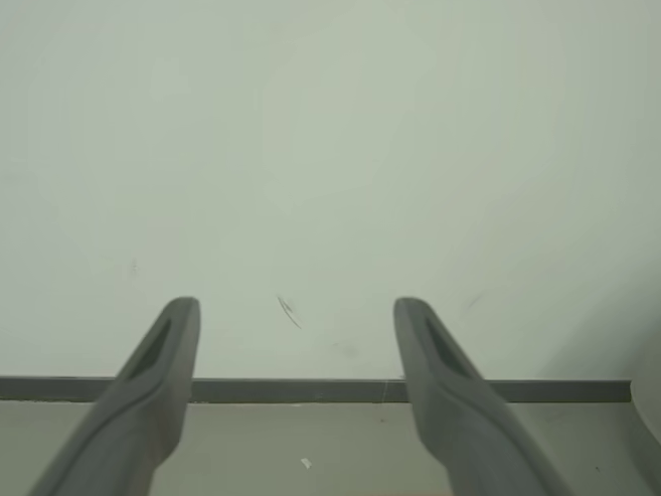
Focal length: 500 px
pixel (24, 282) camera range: 62.4cm
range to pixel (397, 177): 59.5cm
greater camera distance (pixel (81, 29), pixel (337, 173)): pixel (337, 173)
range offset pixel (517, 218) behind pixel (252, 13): 14.6cm
